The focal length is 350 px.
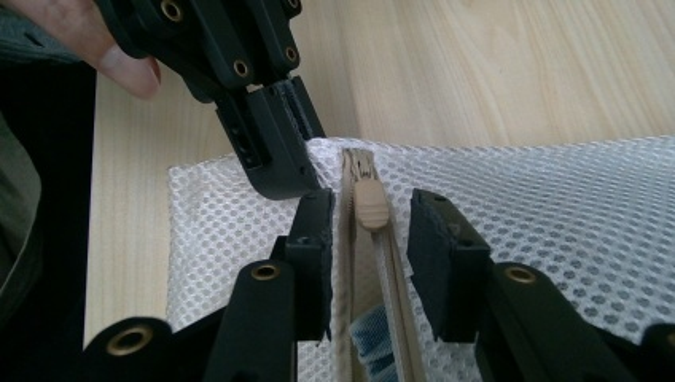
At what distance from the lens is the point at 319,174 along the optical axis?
0.11 m

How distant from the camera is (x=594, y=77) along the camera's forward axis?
20.2cm

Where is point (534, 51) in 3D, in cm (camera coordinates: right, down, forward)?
(12.0, -8.4, 20.8)

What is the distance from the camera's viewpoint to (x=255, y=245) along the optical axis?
11.3 centimetres

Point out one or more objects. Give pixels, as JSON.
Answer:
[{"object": "beige zipper", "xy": [351, 263]}]

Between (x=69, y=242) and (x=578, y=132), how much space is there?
366 mm

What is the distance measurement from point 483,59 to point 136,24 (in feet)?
0.61

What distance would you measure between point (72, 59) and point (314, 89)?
262 millimetres

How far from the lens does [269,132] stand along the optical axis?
0.379ft

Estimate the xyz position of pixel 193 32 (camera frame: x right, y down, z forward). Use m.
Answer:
(-0.041, -0.045, 0.098)

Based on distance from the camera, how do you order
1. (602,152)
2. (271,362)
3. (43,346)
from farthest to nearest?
1. (43,346)
2. (602,152)
3. (271,362)

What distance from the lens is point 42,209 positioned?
0.27 meters

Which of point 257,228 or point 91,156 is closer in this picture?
point 257,228

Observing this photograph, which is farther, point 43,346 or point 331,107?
point 43,346

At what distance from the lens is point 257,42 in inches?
4.93

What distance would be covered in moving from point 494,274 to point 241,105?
86mm

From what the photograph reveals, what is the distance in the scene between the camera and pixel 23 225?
26.3 cm

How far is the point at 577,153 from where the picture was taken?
172mm
